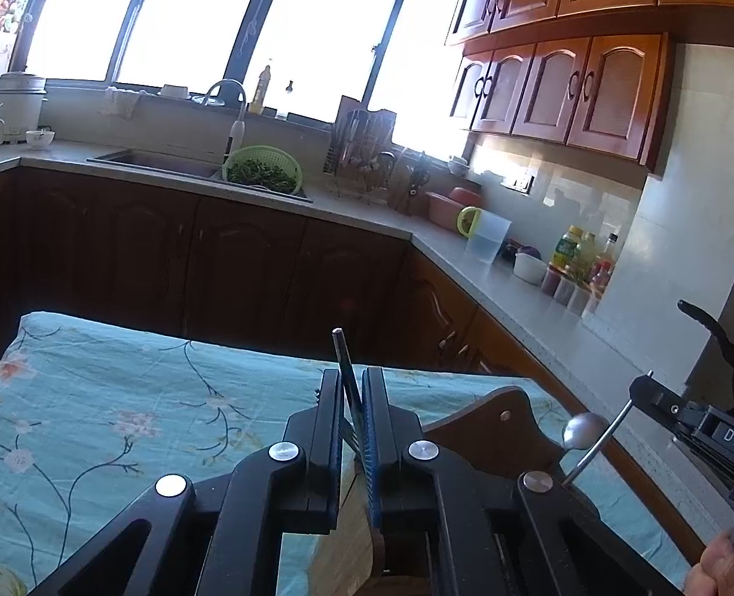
Operator: Which object lies further away from the lens, the wooden holder @ (491, 424) or the spot at pixel (374, 252)?
a: the wooden holder @ (491, 424)
b: the spot at pixel (374, 252)
Robot: b
Operator: Does the gap between the lens and the spoon @ (584, 425) exceed 0.5 m?
a: No
b: Yes
Robot: a
Operator: Is the spot at pixel (116, 297) at a shallower depth than the flowered tablecloth @ (109, 415)?
a: No
b: Yes
Robot: a
Operator: The spot at pixel (319, 150) and the spot at pixel (560, 293): which one is nearer to the camera?
a: the spot at pixel (319, 150)
b: the spot at pixel (560, 293)
Robot: b
Operator: How far do you reckon the flowered tablecloth @ (109, 415) is from the wooden holder @ (491, 424)?
a: 0.190 m
b: 0.115 m
c: 0.315 m
Robot: c
Operator: Calculate the distance from the spot at pixel (186, 164) to the spot at pixel (560, 293).
a: 1.587 m
b: 2.361 m
Robot: a
Operator: The spot at pixel (374, 252) to the spot at pixel (319, 150), how far?
a: 0.751 m
b: 1.316 m
Robot: a
Operator: Is it the spot at pixel (347, 279) or the spot at pixel (213, 196) that's farther from the camera?
a: the spot at pixel (347, 279)
b: the spot at pixel (213, 196)
Robot: a
